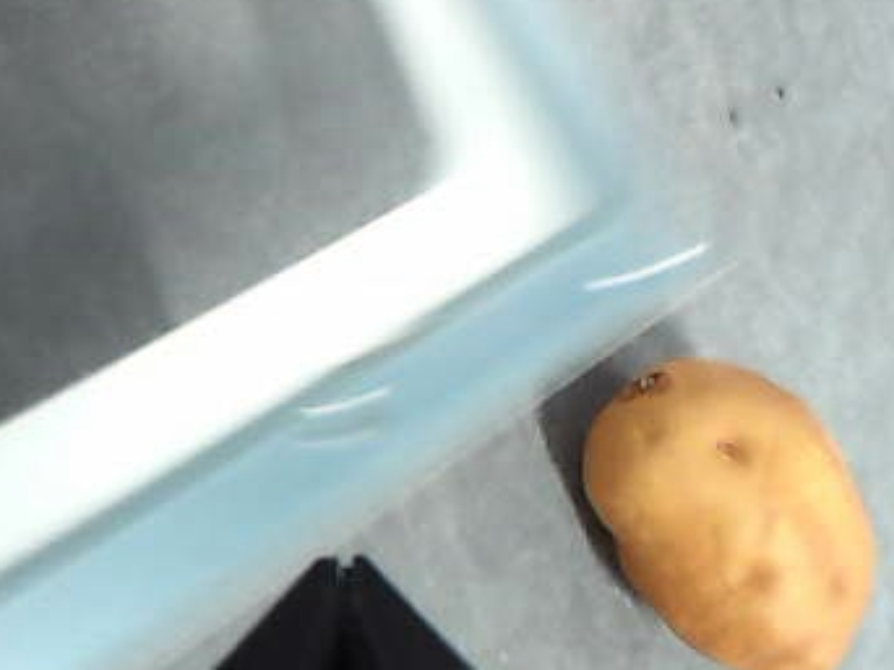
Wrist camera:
How wide should I open the fingers to get around the potato seen at (718, 480) (inches)? about 2.5 in
How far does the potato seen at (718, 480) extend at its longest (inches)? about 3.7 in
